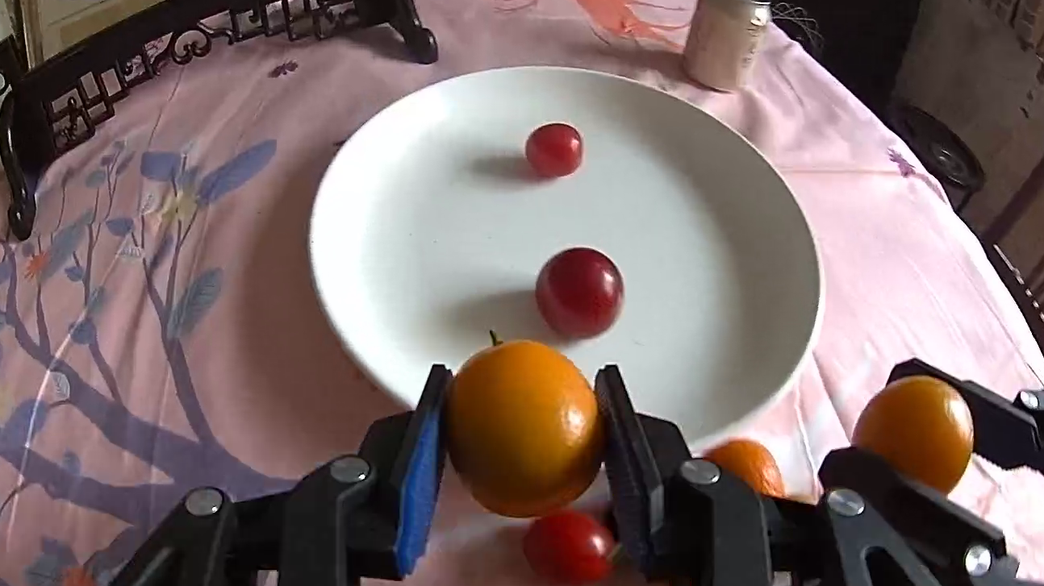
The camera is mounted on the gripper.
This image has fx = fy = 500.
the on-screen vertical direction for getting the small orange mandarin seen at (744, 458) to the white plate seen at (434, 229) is up
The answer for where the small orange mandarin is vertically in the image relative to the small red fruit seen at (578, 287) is down.
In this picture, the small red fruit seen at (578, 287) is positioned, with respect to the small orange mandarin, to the left.
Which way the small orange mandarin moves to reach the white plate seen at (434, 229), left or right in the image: left.
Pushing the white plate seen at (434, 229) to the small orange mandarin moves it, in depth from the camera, closer
